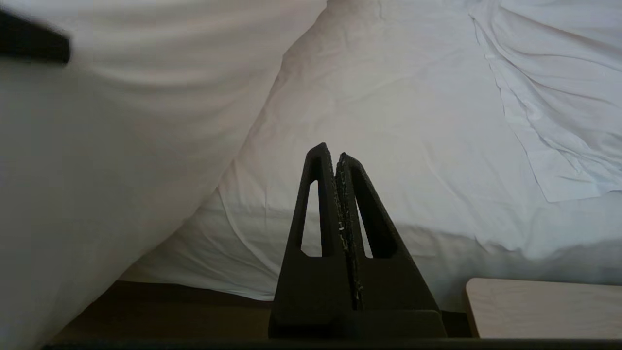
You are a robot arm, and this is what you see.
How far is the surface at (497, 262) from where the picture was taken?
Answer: 17.2in.
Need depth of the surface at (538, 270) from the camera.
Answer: 17.1in.
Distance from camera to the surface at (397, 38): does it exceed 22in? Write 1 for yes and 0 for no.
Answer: 1
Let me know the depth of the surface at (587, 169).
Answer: 17.9in.
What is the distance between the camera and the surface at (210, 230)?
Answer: 18.5in.
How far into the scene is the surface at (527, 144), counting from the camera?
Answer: 19.7in.
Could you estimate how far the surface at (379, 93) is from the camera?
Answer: 23.9in.
